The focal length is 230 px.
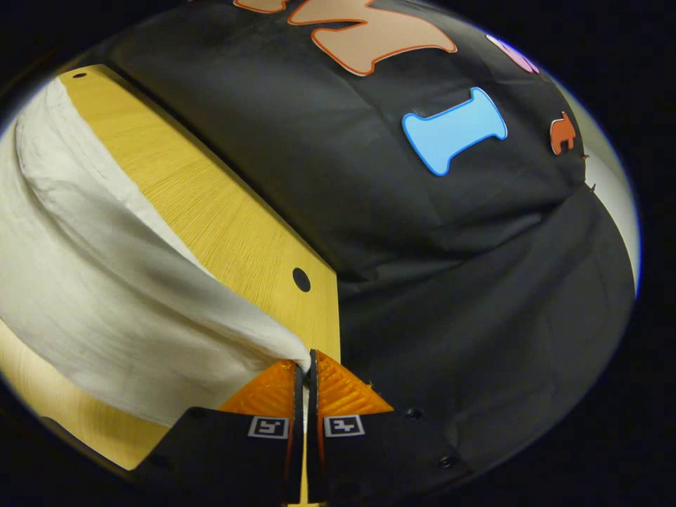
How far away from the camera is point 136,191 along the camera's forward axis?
18.2 cm

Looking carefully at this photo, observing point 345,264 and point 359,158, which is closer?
point 359,158

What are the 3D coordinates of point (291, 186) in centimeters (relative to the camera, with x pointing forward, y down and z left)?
(43.1, -15.5, 9.1)

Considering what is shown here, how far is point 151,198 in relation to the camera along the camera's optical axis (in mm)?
208

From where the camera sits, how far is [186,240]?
23.7cm

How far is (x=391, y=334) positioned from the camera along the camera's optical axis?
0.689m

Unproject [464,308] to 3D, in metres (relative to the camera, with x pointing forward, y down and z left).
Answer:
(0.632, 0.196, -0.418)

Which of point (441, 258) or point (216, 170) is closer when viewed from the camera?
point (216, 170)

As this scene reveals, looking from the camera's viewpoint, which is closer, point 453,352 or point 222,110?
point 222,110

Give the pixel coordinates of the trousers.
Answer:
(85, 296)

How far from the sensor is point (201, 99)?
0.898ft

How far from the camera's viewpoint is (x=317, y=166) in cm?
40.9

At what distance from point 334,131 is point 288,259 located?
0.988ft

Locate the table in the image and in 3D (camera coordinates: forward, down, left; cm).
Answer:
(205, 204), at (30.0, -8.9, 20.4)

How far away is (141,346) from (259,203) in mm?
391

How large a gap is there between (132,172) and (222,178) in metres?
0.193

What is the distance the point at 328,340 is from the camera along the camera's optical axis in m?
0.409

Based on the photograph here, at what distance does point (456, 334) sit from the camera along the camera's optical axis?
600mm

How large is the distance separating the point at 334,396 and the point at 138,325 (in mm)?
166
